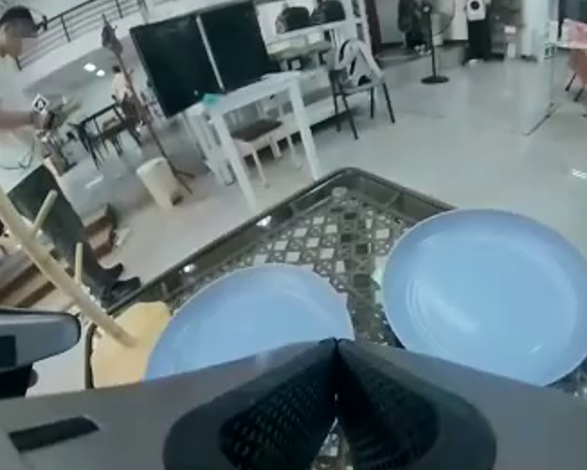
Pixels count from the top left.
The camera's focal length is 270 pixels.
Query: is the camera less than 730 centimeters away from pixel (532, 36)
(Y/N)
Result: Y
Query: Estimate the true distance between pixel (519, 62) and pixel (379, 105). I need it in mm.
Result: 3135 millimeters
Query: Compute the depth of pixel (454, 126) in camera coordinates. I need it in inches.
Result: 76.9 inches
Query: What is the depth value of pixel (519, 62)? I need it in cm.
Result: 306.2 centimeters
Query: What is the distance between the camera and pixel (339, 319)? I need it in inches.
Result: 10.2 inches
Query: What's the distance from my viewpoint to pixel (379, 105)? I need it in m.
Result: 2.816 meters
